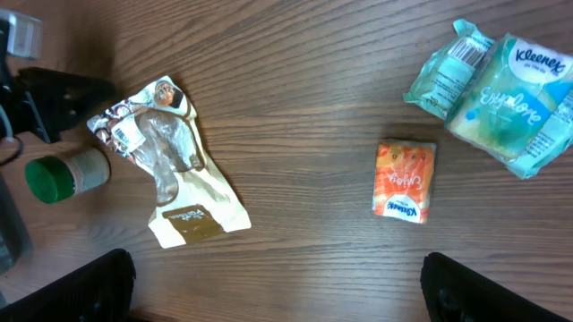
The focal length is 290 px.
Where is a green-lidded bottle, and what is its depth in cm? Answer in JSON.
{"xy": [66, 173], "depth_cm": 40.3}
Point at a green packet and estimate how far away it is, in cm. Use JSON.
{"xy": [448, 68], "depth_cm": 23.6}
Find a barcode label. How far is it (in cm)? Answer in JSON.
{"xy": [466, 52], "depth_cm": 22.8}
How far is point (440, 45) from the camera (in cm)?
25.1
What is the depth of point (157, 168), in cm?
38.3
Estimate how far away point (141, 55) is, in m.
0.377
